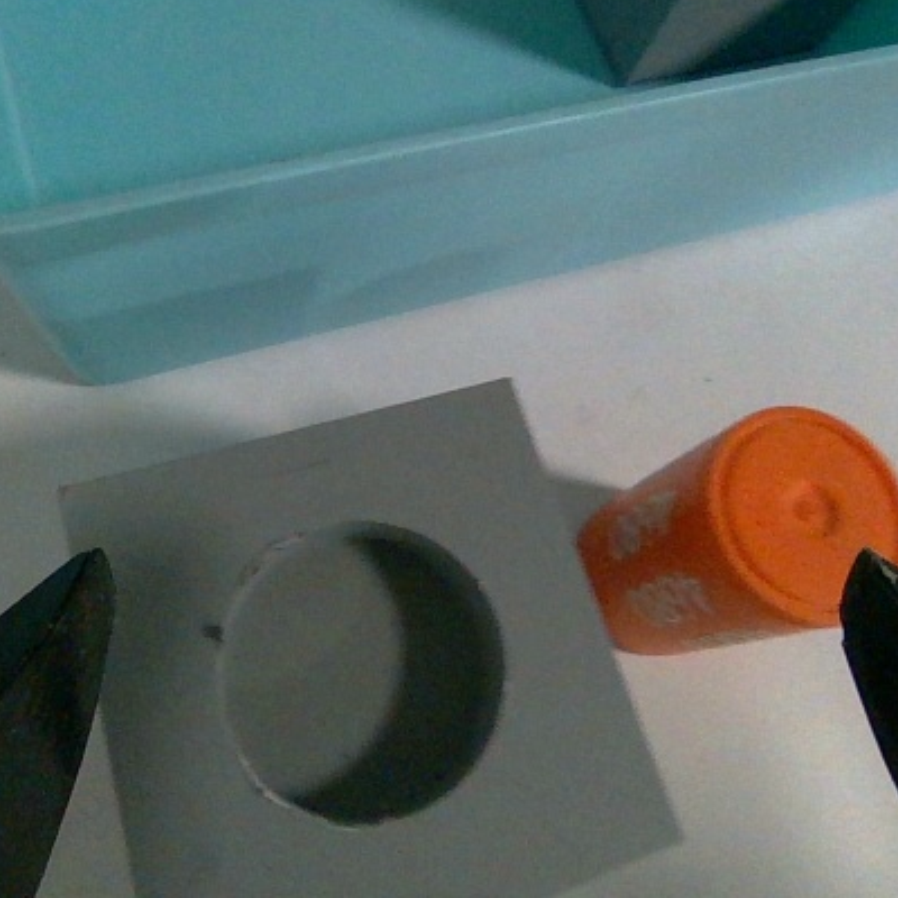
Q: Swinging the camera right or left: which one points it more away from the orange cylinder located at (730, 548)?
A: left
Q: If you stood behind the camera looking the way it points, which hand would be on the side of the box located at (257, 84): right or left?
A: left
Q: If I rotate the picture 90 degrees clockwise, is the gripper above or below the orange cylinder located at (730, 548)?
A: above
